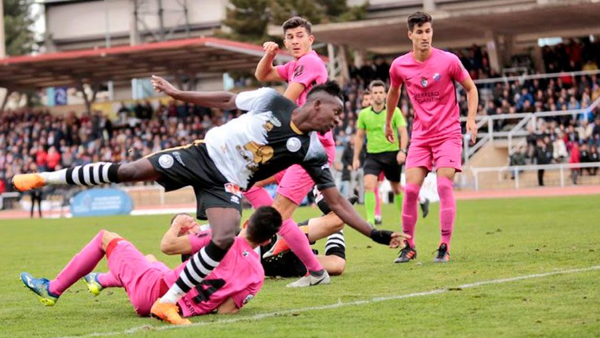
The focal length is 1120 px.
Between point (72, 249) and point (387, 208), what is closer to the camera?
point (72, 249)

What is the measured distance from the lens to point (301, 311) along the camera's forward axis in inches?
318

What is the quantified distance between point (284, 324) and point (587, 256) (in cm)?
480

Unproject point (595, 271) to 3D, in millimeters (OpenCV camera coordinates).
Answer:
(2551, 880, 9742)

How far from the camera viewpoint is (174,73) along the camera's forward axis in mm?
52371

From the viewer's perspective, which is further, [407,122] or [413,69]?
[407,122]

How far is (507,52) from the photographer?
45.7m

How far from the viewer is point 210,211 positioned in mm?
8051

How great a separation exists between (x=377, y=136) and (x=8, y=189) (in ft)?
100

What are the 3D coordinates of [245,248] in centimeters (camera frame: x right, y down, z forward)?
(-40, 58, 812)

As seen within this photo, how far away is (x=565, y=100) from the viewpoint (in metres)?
38.6

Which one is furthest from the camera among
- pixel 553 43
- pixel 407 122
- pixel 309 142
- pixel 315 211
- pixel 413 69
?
pixel 553 43

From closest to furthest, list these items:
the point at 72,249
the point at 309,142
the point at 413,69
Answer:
the point at 309,142 < the point at 413,69 < the point at 72,249

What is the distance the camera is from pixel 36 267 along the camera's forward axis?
45.1 ft

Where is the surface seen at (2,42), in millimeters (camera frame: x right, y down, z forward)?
(-17824, -7581, 66375)

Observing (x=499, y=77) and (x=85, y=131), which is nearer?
(x=499, y=77)

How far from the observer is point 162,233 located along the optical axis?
69.4 ft

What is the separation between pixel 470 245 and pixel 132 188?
1170 inches

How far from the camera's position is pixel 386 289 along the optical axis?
366 inches

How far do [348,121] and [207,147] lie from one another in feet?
109

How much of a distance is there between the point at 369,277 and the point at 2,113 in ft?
159

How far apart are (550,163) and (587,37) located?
35.1 ft

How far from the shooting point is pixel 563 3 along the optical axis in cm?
4038
